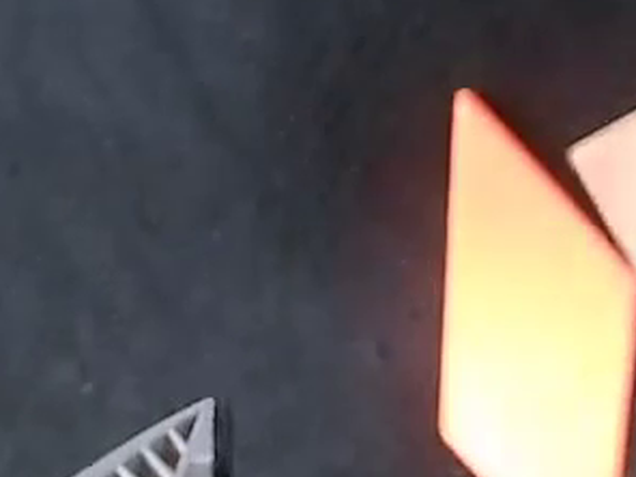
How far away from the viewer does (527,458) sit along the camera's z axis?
0.14 m

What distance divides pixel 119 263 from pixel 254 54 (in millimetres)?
38

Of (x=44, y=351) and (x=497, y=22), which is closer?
(x=497, y=22)

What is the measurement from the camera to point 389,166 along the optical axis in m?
0.14

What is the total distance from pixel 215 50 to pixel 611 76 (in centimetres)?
5.4

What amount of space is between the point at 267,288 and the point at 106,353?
2.9cm

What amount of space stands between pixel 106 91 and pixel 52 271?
0.03m

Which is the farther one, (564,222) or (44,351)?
(44,351)

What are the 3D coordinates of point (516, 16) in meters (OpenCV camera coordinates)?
(0.026, -0.029, 0.131)

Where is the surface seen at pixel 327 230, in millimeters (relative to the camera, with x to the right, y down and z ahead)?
(1, -1, 141)

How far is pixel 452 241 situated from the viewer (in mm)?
137

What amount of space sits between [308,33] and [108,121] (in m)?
0.03

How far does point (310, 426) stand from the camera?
148 mm

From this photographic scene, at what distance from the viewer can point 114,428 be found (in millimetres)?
154

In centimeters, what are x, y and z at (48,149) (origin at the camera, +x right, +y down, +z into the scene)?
(-4.1, -1.4, 14.7)

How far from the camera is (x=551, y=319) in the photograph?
0.13 meters

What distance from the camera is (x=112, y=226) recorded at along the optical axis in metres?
0.15

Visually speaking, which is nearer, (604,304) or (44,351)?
(604,304)

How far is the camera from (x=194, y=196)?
144mm

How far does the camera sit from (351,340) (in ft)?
0.47

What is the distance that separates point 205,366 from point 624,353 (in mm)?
61
